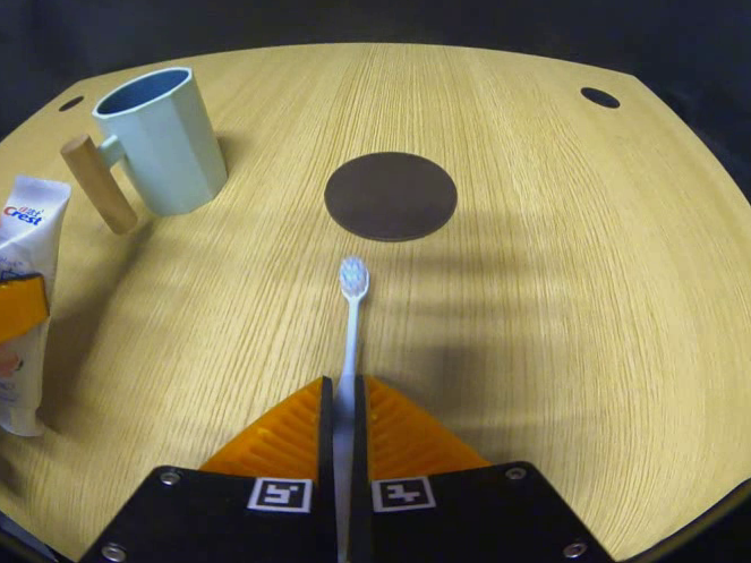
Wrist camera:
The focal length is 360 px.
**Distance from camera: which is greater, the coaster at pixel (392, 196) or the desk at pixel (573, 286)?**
coaster

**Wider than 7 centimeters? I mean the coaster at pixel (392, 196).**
Yes

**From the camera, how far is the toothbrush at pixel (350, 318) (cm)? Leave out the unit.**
17.4

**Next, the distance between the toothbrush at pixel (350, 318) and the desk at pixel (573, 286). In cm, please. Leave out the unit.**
13.5

